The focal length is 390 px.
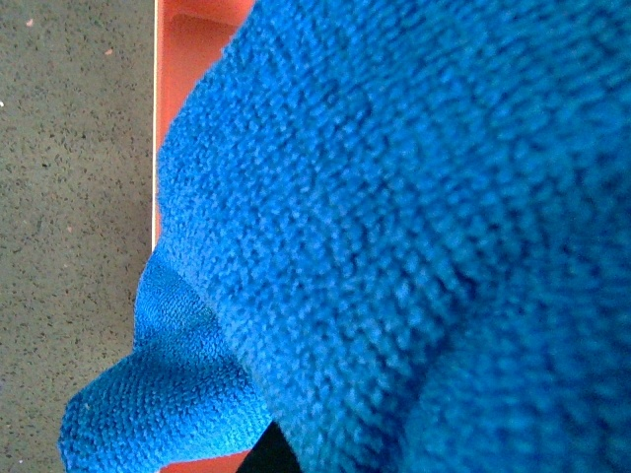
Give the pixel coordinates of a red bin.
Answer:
(192,59)

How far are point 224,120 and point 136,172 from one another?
0.837ft

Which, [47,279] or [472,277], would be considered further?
[47,279]

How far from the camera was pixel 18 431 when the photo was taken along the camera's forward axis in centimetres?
28.1

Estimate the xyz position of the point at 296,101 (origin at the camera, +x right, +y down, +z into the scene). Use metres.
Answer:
(-0.003, -0.022, 0.062)

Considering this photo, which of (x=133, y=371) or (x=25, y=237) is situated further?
(x=25, y=237)

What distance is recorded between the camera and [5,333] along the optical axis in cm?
27.0

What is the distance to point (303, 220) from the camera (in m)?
0.06

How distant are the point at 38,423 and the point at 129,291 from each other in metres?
0.11

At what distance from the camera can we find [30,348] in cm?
27.8

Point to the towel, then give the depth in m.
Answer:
(394,246), 0.056 m

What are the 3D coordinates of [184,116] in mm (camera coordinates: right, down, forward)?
(-26, -24, 77)

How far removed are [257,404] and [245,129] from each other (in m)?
0.06

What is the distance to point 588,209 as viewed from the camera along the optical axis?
0.156 feet

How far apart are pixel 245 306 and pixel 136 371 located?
0.05 meters

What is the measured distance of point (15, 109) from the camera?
0.852ft

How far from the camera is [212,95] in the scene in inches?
2.81

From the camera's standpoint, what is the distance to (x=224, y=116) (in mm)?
69

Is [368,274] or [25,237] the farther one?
[25,237]
